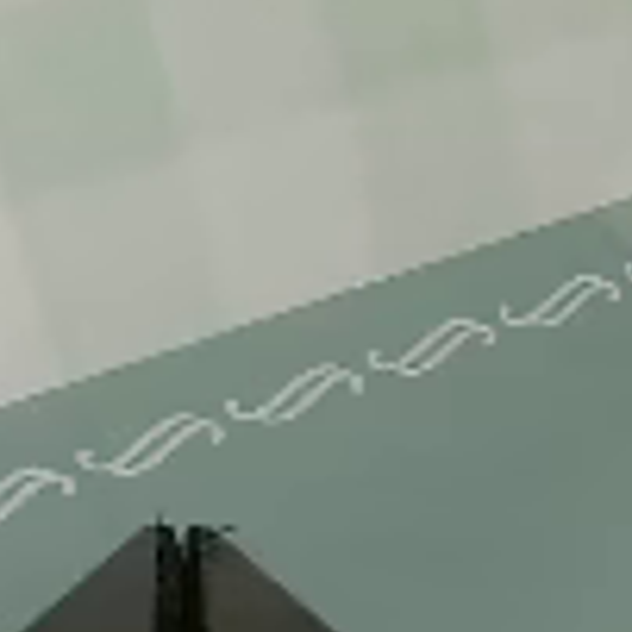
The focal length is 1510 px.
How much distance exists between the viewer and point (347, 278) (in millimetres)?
339

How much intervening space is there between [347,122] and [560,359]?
77 mm

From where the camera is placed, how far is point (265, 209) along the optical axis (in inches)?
13.01

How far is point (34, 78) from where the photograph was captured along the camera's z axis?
12.19 inches

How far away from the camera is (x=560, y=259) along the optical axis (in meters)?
0.360

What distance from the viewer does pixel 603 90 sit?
362 mm

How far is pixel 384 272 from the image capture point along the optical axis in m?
0.342

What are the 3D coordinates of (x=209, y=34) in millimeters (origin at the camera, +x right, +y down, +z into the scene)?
(-23, -61, 324)

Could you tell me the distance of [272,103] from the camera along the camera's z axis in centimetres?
33.0

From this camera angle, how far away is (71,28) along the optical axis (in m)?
0.312

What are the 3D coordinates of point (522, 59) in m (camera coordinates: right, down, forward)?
(0.047, -0.059, 0.354)

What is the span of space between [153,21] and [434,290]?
8.8cm

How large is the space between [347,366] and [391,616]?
0.193 ft

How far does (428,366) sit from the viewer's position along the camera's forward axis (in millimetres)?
347

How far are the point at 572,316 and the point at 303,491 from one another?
78 millimetres

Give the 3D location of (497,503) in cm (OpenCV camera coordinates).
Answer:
(4.2, 4.4, 35.5)

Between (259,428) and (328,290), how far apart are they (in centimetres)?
3.4

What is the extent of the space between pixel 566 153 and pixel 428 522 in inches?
3.64
